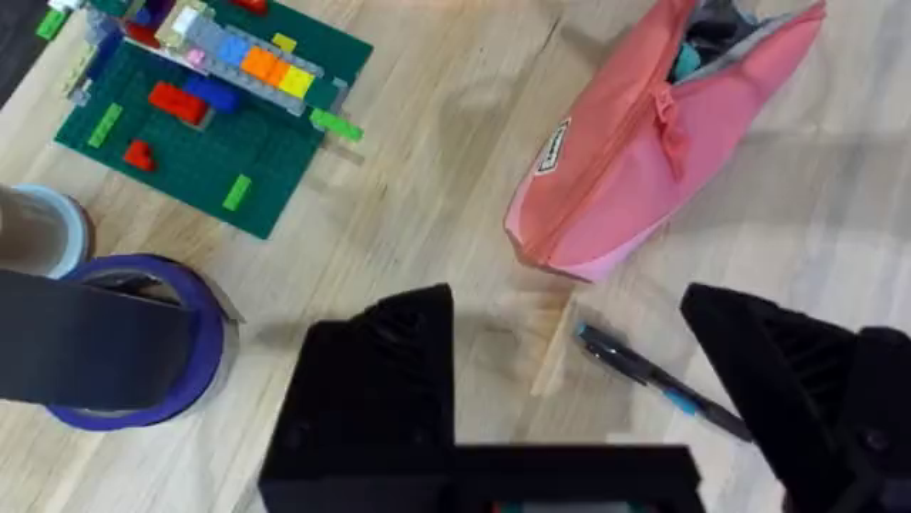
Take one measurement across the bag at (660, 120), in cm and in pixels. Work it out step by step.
True span ≈ 9.8 cm
Edges: (597, 72), (720, 165)
Span in pixels = √((720 - 597)² + (165 - 72)²) = 154 px
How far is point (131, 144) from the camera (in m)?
0.352
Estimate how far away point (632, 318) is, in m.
0.352
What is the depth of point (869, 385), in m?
0.108
